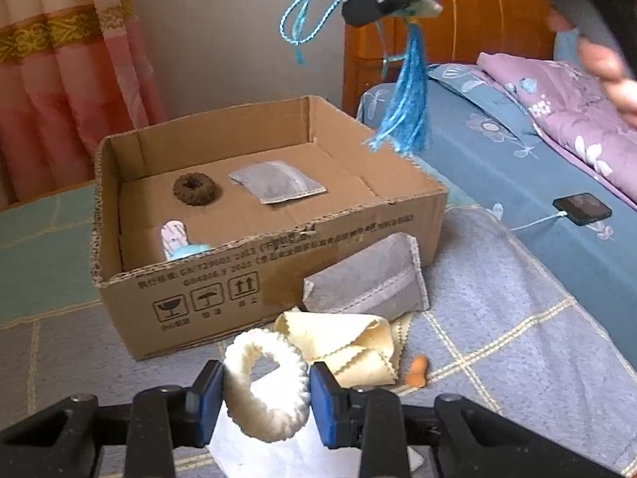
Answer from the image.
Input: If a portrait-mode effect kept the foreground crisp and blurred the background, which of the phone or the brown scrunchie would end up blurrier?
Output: the phone
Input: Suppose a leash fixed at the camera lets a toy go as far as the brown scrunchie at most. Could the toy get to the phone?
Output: no
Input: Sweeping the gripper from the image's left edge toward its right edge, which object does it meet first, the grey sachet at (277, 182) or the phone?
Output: the grey sachet
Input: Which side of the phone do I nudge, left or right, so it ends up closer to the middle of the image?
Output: right
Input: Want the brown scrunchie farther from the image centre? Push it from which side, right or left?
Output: right
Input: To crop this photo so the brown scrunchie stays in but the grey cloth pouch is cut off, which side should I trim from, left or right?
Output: right
